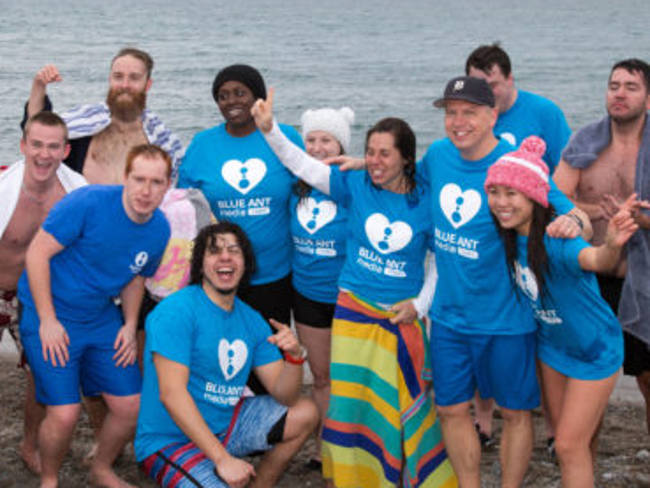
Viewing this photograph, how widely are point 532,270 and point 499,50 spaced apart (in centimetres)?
202

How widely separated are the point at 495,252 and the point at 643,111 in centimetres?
125

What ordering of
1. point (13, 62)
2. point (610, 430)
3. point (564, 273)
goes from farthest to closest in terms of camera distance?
point (13, 62) > point (610, 430) > point (564, 273)

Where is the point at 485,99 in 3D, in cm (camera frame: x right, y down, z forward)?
(76, -69, 427)

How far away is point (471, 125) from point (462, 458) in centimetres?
171

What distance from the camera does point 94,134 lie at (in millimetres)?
5512

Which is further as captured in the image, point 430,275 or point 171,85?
point 171,85

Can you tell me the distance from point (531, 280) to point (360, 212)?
95cm

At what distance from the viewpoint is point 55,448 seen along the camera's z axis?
4.75 meters

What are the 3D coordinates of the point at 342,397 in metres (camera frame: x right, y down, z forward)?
(0.09, 0.82, 4.71)

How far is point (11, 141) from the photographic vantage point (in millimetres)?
22038

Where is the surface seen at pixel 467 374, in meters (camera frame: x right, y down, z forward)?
(0.71, 0.65, 4.49)

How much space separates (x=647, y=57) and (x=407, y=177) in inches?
1921

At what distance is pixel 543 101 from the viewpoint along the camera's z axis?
18.7 feet

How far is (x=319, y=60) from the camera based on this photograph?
4857 centimetres

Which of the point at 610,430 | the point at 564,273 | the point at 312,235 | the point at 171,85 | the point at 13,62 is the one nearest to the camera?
the point at 564,273

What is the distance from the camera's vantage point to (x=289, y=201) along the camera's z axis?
5.05 meters

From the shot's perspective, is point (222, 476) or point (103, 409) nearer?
point (222, 476)

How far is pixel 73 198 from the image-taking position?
4.57m

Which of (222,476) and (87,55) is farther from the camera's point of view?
(87,55)

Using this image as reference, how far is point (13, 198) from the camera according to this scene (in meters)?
4.75

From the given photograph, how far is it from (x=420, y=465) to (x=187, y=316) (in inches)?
59.6

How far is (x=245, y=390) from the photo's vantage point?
4.64 meters
